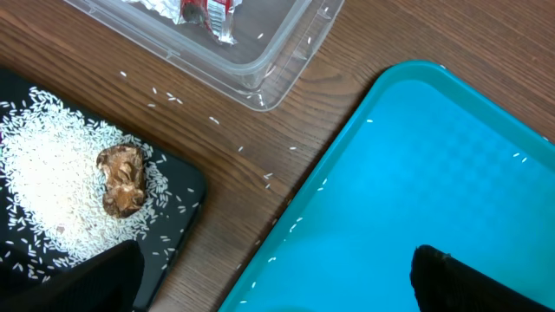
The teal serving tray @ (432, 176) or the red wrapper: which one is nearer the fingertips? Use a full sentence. Relative to the fingertips, the closer of the teal serving tray @ (432, 176) and the red wrapper is the red wrapper.
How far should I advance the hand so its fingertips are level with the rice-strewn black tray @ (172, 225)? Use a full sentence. Counting only the direction the gripper points, the rice-strewn black tray @ (172, 225) is ahead of the jaw tips by 0.14 m.
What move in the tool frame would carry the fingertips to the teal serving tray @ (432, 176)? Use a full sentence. The gripper should go 0.15 m to the right, 0.07 m down and 0.17 m forward.
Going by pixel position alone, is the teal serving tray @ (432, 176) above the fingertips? Yes.
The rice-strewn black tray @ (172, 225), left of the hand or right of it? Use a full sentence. To line up with the rice-strewn black tray @ (172, 225), the gripper must shift left.
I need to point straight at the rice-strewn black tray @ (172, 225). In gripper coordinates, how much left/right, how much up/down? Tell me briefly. Shift 0.10 m to the left and 0.11 m down.
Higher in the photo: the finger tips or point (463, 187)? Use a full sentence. In the photo, point (463, 187) appears higher than the finger tips.
